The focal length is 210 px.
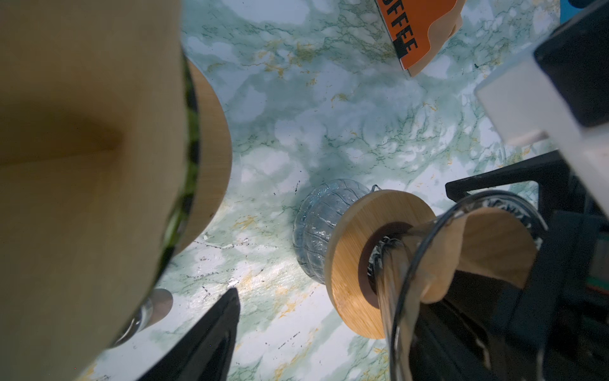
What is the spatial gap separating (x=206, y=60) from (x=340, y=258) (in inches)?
7.91

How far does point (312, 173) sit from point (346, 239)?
0.113m

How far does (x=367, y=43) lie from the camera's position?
25.7cm

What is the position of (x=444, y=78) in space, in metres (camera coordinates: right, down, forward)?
(0.180, -0.129, 0.304)

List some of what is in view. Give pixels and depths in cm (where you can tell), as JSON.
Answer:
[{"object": "tan paper coffee filter", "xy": [487, 243]}, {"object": "round wooden collar", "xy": [349, 264], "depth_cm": 14.0}, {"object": "orange coffee pack", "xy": [419, 32], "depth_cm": 23.7}]

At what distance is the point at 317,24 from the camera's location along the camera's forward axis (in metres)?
0.234

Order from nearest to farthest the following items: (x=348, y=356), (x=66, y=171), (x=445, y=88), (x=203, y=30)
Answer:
1. (x=66, y=171)
2. (x=203, y=30)
3. (x=348, y=356)
4. (x=445, y=88)

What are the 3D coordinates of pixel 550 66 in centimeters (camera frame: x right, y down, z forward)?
(7.6, -3.3, 6.9)

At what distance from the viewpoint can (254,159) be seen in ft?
0.717

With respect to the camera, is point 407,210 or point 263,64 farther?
point 263,64

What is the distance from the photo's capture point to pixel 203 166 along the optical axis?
94mm

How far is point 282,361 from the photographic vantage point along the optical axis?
0.789 feet

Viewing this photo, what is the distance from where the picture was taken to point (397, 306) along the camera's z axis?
76mm

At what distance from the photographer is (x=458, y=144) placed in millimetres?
321

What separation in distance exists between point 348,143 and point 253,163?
0.369ft

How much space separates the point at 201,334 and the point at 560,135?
134mm

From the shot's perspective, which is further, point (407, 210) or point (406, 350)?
point (407, 210)

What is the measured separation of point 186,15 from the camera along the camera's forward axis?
19.1cm
